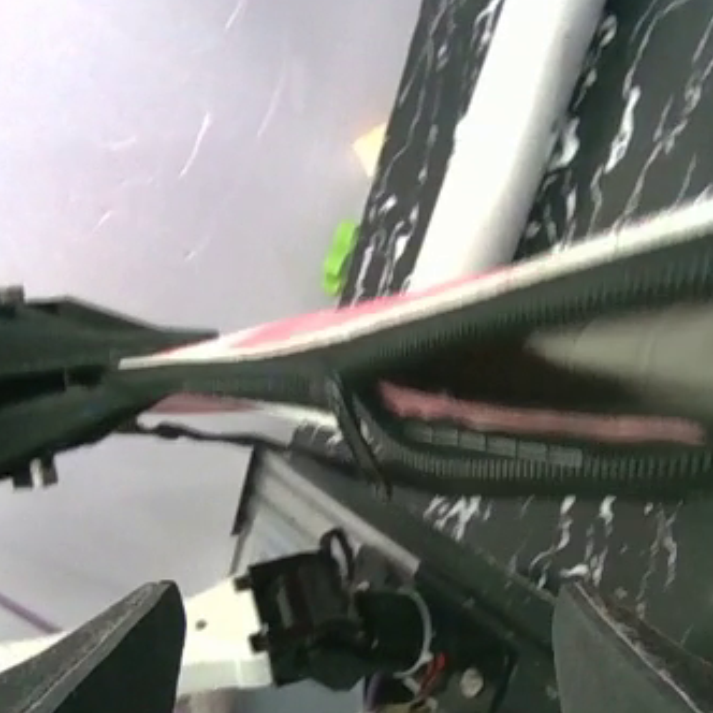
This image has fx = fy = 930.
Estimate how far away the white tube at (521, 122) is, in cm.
63.7
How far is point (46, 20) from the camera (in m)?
0.719
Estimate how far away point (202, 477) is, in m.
0.934
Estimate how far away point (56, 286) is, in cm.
79.3
